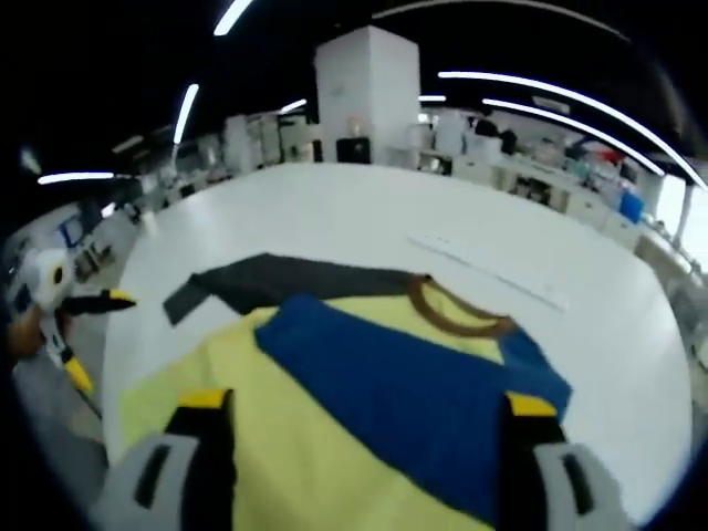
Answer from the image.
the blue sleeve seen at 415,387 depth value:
0.18 m
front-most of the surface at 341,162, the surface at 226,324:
the surface at 226,324
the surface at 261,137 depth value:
4.57 m
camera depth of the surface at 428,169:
2.92 m
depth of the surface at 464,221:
0.46 m
